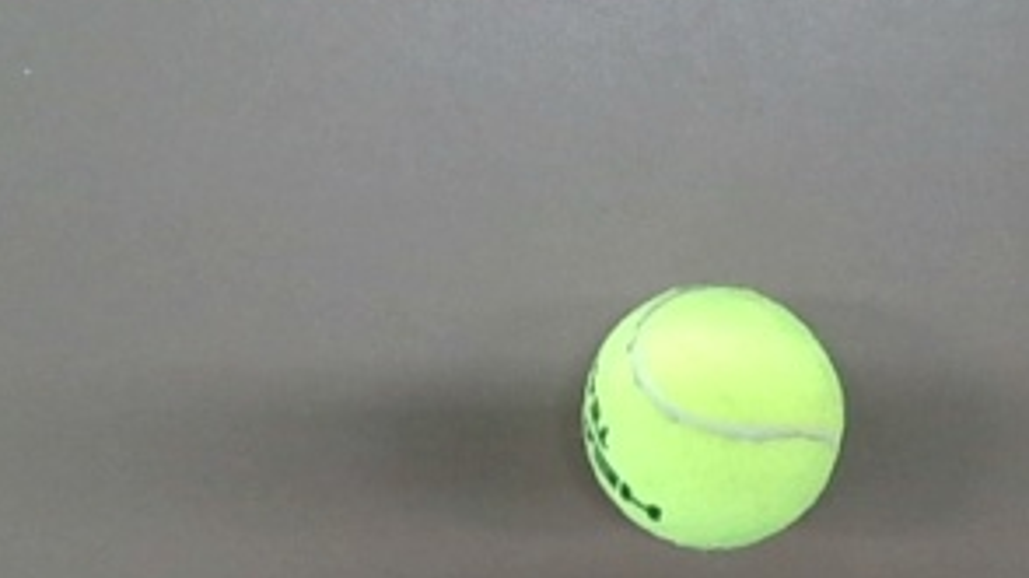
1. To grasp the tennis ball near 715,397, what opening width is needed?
63 mm.
